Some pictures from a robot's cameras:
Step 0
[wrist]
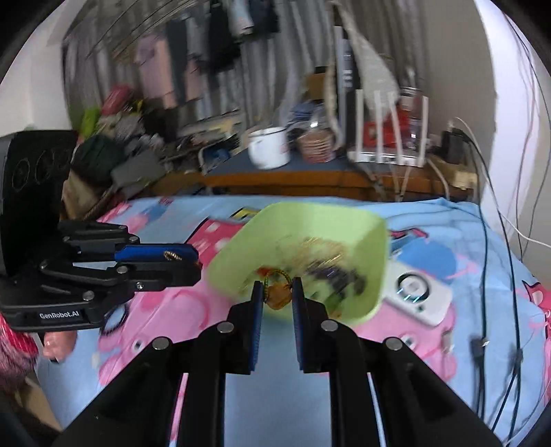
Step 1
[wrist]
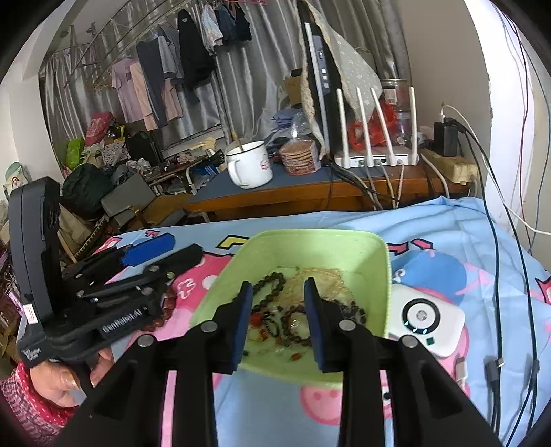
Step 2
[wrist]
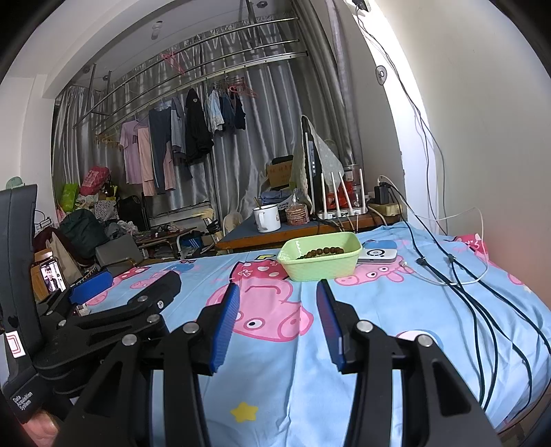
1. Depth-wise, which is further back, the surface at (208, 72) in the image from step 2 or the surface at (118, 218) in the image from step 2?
The surface at (118, 218) in the image from step 2, by depth.
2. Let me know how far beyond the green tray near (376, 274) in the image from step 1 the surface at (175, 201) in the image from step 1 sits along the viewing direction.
My estimate is 1.362 m.
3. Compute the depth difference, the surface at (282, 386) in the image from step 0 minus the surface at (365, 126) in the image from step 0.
-0.269 m, approximately.
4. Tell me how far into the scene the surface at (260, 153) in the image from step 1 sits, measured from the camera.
It's 0.415 m away.
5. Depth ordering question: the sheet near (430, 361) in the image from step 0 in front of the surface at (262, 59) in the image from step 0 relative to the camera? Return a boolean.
True
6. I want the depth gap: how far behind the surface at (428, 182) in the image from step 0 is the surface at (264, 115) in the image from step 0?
Estimated 1.199 m.
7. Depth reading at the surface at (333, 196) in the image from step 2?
Approximately 0.779 m.
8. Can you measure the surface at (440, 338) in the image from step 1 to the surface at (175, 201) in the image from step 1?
approx 1.766 m
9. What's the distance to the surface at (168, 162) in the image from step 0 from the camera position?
Somewhere near 1.757 m.
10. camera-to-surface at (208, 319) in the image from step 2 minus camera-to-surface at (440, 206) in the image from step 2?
-0.477 m, approximately.
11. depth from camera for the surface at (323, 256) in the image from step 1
It's about 0.255 m away.
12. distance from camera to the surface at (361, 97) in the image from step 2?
Somewhere near 0.725 m.
